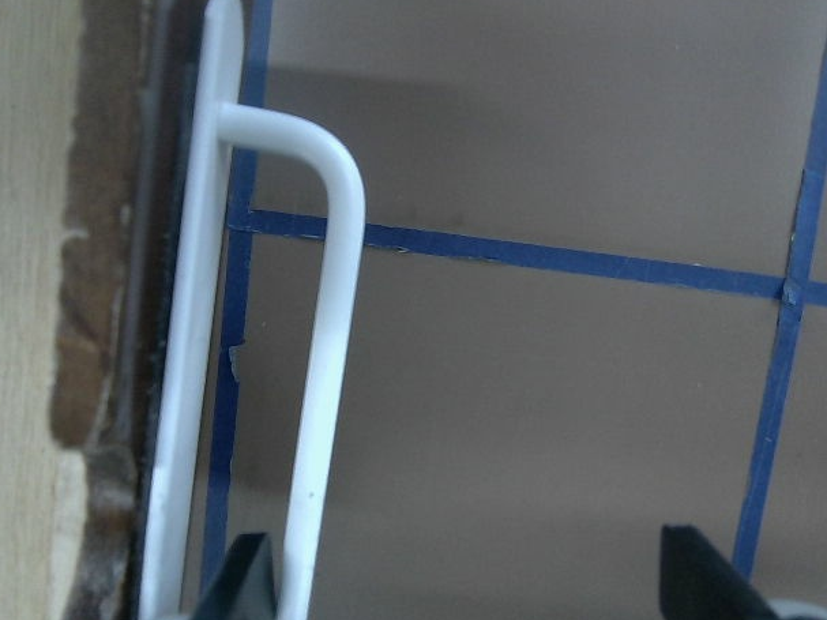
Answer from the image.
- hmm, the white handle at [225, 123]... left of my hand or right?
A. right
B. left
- B. left
